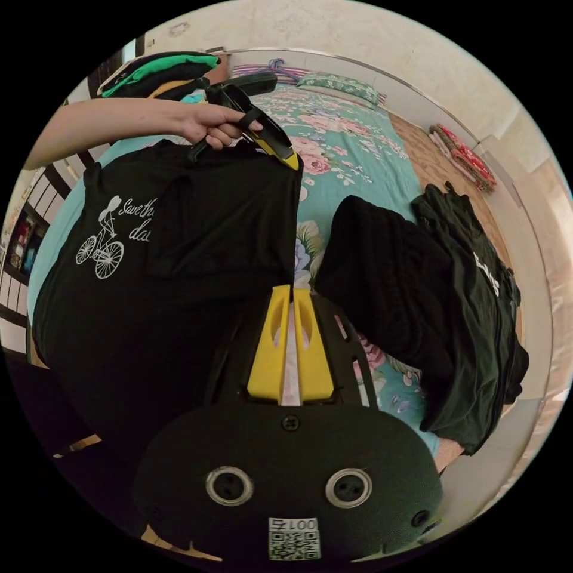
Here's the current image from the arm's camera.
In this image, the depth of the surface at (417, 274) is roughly 20cm.
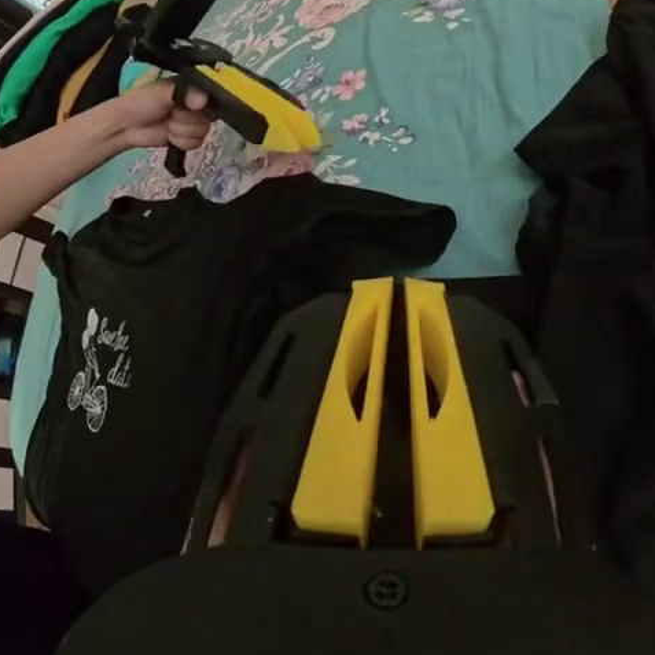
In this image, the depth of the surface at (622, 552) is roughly 14cm.
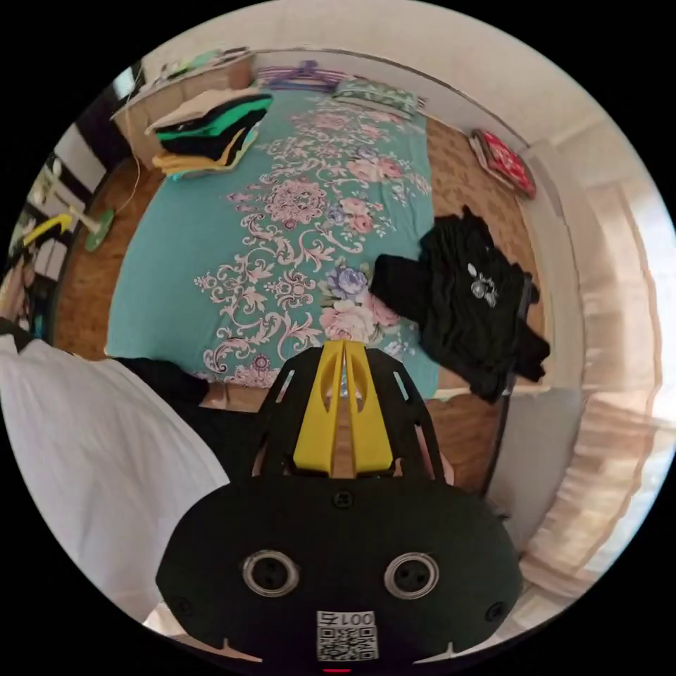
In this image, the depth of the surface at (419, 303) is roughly 70cm.
